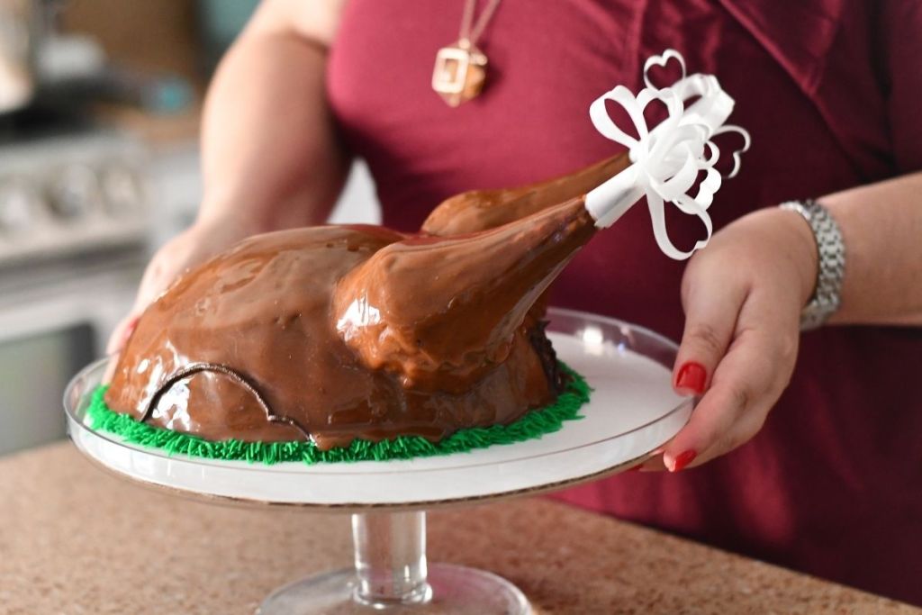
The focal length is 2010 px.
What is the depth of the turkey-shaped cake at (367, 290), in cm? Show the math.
Opposite edges: (106, 398), (626, 156)
Real size ≈ 25.4 cm
Apparent size = √((626 - 106)² + (398 - 156)²) = 574 px
Distance = focal length × real size / apparent size = 2010 × 25.4 / 574 = 88.9 cm
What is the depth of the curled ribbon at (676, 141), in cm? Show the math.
Opposite edges: (675, 49), (601, 229)
Real size ≈ 8.2 cm
Apparent size = √((675 - 601)² + (229 - 49)²) = 195 px
Distance = focal length × real size / apparent size = 2010 × 8.2 / 195 = 84.5 cm
